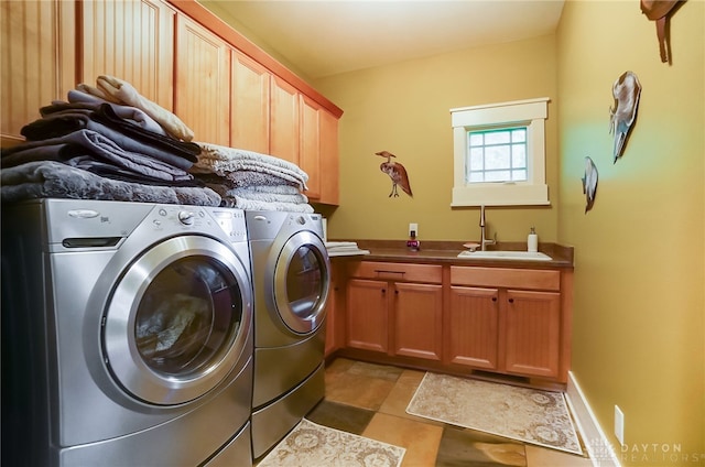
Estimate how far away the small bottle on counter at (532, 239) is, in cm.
236.3
